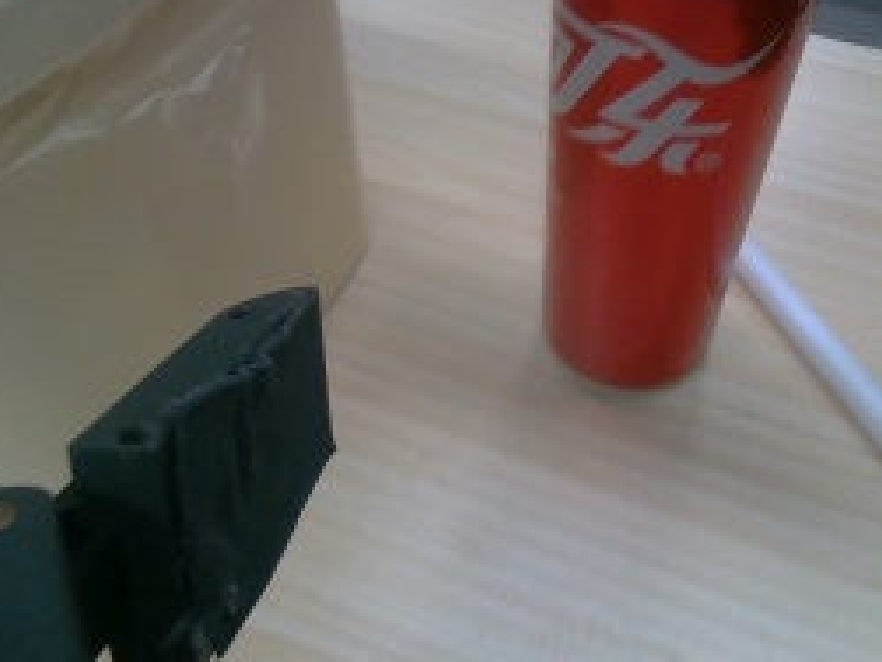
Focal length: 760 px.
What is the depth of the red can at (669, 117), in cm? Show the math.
Real size ≈ 5.3 cm
Edges: (552, 114), (780, 121)
Size in pixels = √((780 - 552)² + (121 - 114)²) = 228 px
Distance = focal length · real size / size in pixels = 760 · 5.3 / 228 = 17.7 cm
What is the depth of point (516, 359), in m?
0.25
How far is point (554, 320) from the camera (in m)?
0.24
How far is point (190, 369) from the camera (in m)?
0.07
